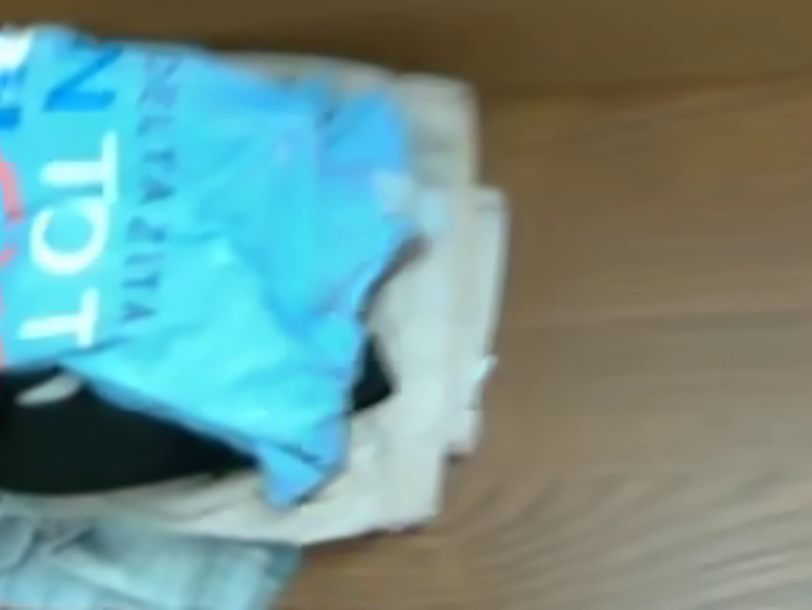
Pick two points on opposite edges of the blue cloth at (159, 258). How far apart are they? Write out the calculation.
Real size ≈ 16.5 cm
Endpoints: (116, 401), (220, 62)
Size in pixels = √((220 − 116)² + (401 − 62)²) = 355 px
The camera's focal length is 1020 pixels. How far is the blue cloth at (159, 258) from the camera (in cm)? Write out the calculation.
Depth = focal length × real size ÷ size in pixels = 1020 × 16.5 ÷ 355 = 47.4 cm
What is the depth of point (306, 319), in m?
0.45
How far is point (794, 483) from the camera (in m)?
0.52
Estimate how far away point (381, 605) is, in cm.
51.9
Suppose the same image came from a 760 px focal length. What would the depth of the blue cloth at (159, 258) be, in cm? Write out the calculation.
Depth = focal length × real size ÷ size in pixels = 760 × 16.5 ÷ 355 = 35.3 cm
